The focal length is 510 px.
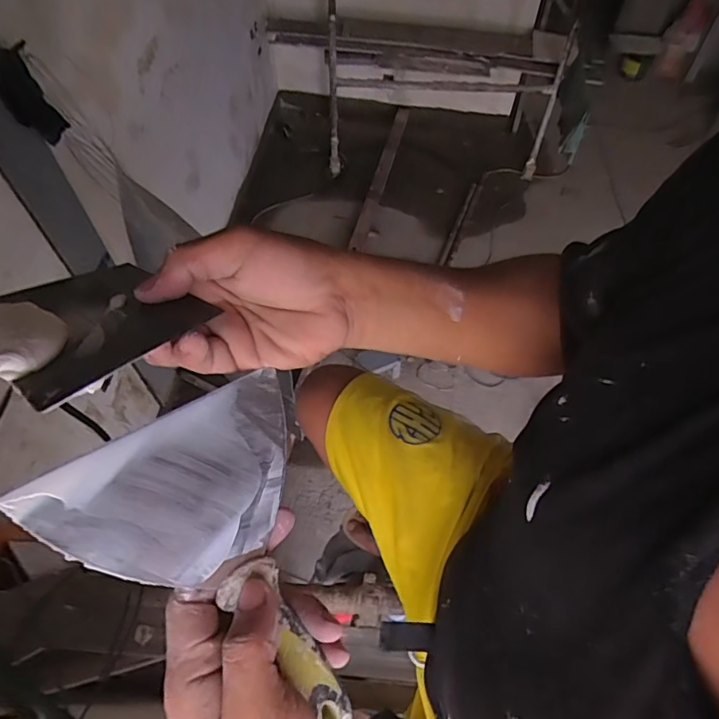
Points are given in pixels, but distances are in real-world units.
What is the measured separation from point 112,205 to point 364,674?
1993mm

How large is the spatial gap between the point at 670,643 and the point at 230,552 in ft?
0.69

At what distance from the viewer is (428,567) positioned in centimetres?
56.8

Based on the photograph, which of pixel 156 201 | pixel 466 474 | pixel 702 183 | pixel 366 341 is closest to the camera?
pixel 702 183

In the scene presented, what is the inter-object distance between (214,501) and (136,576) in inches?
1.92

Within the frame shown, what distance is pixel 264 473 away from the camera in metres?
0.30

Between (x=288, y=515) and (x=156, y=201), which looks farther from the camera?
(x=156, y=201)

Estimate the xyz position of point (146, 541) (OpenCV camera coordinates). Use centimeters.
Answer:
(-10.5, 9.1, 26.4)

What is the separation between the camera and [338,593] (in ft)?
3.02

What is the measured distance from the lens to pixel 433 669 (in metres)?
0.45

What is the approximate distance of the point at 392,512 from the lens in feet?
1.95

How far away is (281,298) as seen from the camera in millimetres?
305

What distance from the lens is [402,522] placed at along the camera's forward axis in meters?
0.59

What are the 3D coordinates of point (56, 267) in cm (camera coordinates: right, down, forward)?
(-108.9, -33.6, 194.3)

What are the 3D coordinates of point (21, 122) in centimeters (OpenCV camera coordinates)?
(-104.1, -73.6, 167.2)

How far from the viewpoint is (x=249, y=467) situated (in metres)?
0.30

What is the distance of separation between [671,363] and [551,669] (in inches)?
6.88

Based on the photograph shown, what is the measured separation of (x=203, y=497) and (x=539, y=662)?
0.21 m

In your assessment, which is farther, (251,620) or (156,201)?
(156,201)

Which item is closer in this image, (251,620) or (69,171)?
(251,620)

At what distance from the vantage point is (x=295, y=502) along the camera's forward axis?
2.75m

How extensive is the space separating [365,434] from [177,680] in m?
0.40

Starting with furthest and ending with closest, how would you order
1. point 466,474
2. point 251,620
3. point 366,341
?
1. point 466,474
2. point 366,341
3. point 251,620
